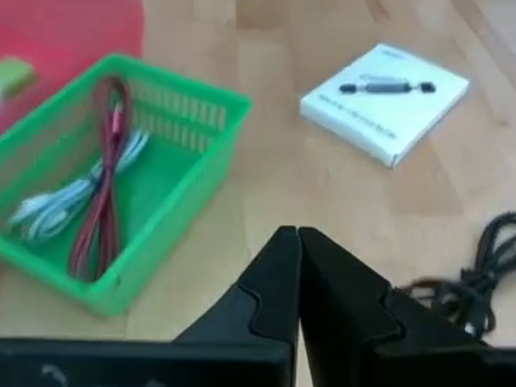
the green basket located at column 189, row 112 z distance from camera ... 30.9cm
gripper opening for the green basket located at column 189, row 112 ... 11.5cm
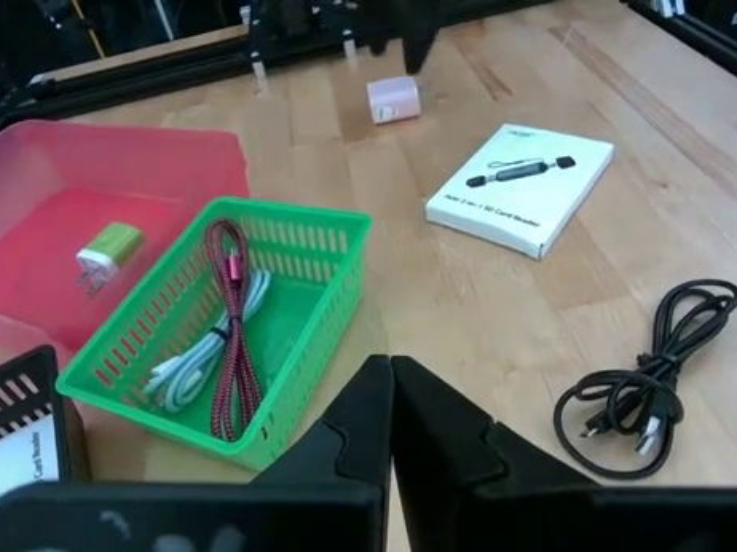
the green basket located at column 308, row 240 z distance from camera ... 32.1cm
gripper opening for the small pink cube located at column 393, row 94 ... 4.3cm
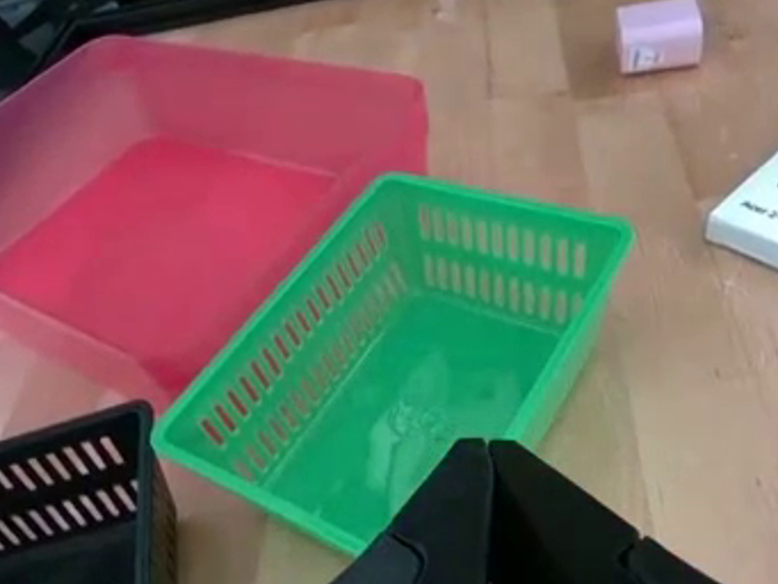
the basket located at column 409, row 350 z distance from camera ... 32.3cm
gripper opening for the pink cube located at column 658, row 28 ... 4.4cm
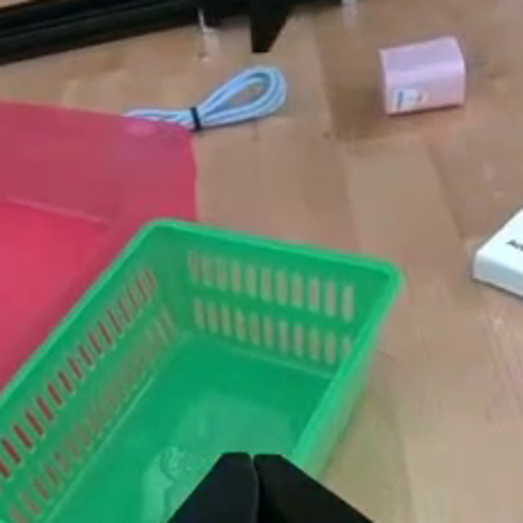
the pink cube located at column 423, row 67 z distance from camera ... 41.7cm
